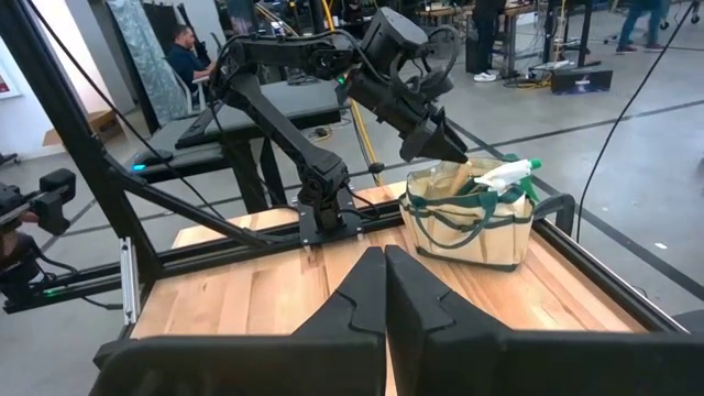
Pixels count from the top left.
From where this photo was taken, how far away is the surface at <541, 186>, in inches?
about 93.8 in

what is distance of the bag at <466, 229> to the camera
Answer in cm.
about 54.0 cm

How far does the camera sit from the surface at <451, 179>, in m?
about 0.616 m

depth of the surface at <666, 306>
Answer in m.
about 1.439 m

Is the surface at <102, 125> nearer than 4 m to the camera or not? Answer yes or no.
no

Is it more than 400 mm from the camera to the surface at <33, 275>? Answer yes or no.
yes

